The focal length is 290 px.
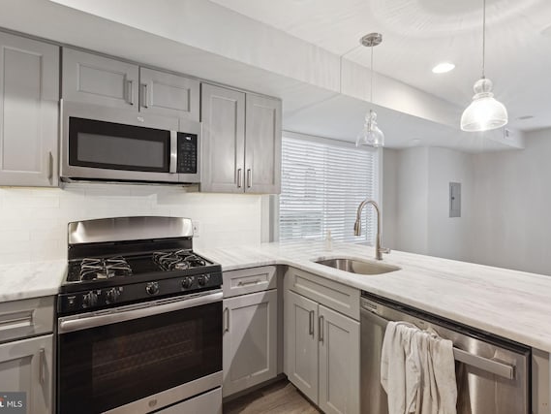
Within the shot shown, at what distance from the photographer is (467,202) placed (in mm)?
4795

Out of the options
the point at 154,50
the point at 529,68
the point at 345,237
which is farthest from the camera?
the point at 345,237

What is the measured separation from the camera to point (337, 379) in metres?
1.62

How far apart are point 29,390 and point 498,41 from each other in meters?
3.31

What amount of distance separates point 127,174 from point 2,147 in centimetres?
58

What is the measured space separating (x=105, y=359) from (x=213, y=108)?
5.36 feet

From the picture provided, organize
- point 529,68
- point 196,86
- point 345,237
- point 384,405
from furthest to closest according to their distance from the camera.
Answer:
point 345,237 → point 529,68 → point 196,86 → point 384,405

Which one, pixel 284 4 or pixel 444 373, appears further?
pixel 284 4

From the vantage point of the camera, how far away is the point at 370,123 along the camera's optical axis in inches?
76.7

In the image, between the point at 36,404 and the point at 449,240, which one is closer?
the point at 36,404

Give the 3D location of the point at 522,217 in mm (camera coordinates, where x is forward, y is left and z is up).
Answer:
(4373, -3652, -157)

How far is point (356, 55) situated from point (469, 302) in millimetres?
1839

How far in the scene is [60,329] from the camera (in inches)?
50.1

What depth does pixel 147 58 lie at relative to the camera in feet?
5.62

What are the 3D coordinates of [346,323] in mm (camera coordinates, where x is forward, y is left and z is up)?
(1563, -378, -623)

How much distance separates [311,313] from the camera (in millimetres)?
1801

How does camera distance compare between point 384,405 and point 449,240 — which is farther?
point 449,240

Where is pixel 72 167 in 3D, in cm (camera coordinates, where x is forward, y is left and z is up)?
(156, 111, 22)

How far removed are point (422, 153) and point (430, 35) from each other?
2524 millimetres

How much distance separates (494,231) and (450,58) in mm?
3583

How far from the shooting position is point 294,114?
109 inches

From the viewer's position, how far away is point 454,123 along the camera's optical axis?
3.22m

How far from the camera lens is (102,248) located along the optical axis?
6.17ft
